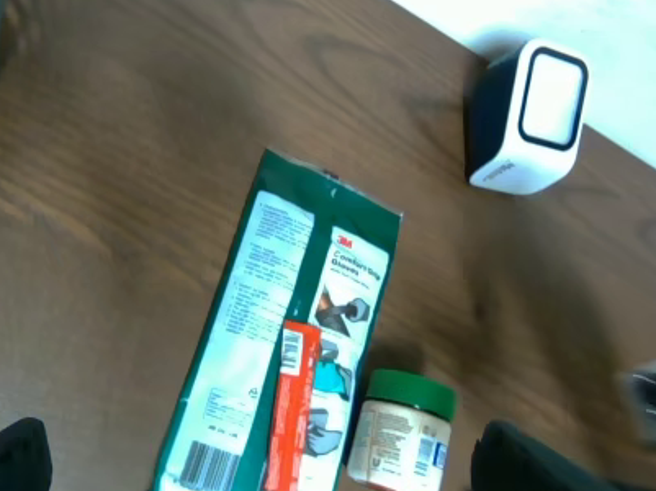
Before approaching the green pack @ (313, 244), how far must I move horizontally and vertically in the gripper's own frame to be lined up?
4.5 cm to the right, 10.7 cm down
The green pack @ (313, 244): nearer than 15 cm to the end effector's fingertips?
nope
